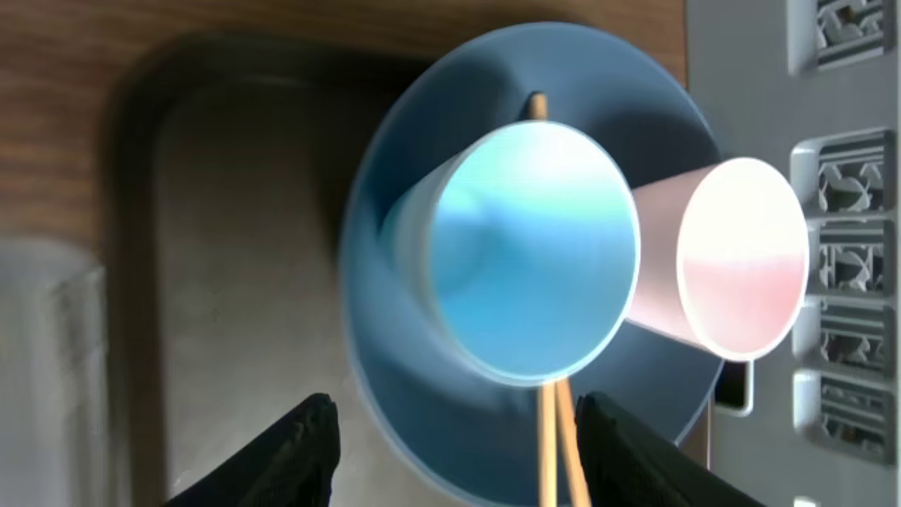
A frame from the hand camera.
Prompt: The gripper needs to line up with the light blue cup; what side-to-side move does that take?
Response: right by 0.8 centimeters

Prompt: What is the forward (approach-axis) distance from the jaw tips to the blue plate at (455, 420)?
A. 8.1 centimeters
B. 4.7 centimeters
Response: A. 8.1 centimeters

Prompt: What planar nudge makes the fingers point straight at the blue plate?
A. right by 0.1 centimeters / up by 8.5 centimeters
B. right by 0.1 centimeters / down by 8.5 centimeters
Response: B. right by 0.1 centimeters / down by 8.5 centimeters

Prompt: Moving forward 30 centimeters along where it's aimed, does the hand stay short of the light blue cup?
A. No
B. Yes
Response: A. No

